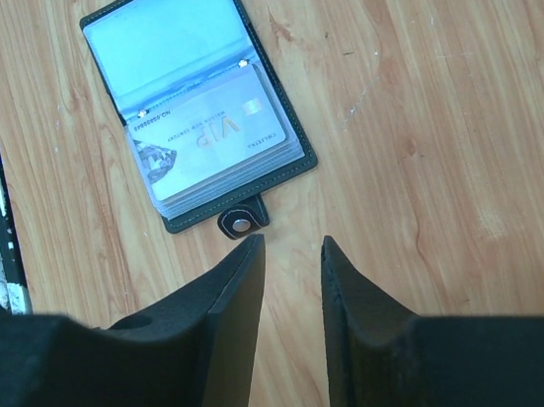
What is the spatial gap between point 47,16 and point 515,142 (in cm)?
31.8

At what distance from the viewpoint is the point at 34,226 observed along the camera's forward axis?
291mm

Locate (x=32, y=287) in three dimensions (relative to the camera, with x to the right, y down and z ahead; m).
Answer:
(-0.154, 0.054, 0.289)

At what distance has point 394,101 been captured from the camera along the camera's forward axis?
25.7 centimetres

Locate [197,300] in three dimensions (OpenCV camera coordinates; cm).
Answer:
(-1.5, 2.0, 9.0)

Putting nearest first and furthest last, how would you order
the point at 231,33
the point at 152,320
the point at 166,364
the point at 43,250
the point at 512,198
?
the point at 166,364, the point at 152,320, the point at 512,198, the point at 231,33, the point at 43,250

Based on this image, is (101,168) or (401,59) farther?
(101,168)

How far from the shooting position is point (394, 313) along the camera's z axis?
0.261 feet

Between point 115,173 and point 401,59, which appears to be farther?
point 115,173

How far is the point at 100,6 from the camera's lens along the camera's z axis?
0.291 metres

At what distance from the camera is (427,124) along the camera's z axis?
0.828ft

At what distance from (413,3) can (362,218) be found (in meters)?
0.140

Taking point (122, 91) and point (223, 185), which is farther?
point (122, 91)

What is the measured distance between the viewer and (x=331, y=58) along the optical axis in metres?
0.264

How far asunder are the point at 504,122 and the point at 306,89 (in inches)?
4.84

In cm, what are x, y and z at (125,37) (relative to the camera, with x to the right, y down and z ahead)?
(-9.3, -10.6, 27.6)

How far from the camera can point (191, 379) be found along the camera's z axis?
0.062 meters

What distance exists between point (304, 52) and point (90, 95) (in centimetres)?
14.5

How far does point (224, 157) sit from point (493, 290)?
0.582 feet

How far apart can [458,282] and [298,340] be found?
0.102 metres

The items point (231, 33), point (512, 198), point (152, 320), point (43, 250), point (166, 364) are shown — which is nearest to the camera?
point (166, 364)

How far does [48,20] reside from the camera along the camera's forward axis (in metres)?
0.297

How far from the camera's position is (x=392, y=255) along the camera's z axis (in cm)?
25.2
